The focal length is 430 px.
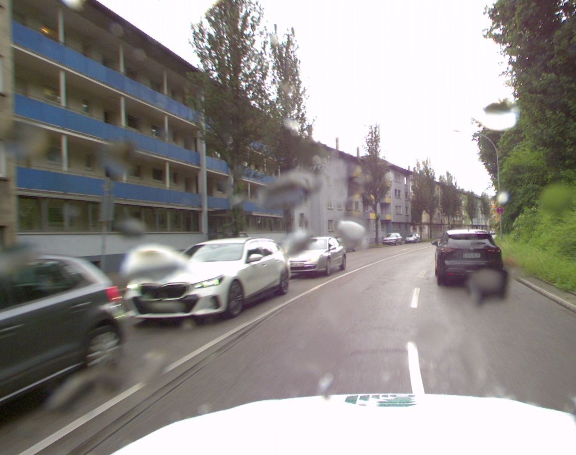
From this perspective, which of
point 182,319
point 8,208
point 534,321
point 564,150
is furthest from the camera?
point 564,150

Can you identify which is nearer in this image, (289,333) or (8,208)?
(289,333)

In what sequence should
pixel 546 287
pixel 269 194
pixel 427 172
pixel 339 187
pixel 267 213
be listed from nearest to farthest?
pixel 546 287, pixel 267 213, pixel 269 194, pixel 339 187, pixel 427 172

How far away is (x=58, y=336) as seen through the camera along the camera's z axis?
15.3 ft

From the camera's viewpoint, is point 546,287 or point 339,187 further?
point 339,187

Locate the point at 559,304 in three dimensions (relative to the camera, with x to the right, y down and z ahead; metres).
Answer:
(5.69, 1.59, 8.07)

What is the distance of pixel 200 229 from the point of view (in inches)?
1334

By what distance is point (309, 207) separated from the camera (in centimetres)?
5074

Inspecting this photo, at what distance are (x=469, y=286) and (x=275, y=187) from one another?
31458 millimetres

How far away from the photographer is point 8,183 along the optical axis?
15.9 meters

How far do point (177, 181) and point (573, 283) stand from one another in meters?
25.1

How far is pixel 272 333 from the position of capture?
271 inches

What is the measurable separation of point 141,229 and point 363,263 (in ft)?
41.4

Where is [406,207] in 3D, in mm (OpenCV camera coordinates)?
(21685, -3522, 74729)

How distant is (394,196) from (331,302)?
62.1 m

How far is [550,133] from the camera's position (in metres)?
20.0

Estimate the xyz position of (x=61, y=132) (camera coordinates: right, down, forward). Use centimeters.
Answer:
(-889, -380, 1988)

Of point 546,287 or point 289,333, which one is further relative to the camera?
point 546,287

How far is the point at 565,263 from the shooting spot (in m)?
10.5

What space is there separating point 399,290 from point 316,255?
15.4ft

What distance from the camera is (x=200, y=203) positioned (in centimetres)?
2927

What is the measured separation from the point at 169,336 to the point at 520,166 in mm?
34552

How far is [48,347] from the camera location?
4604 mm
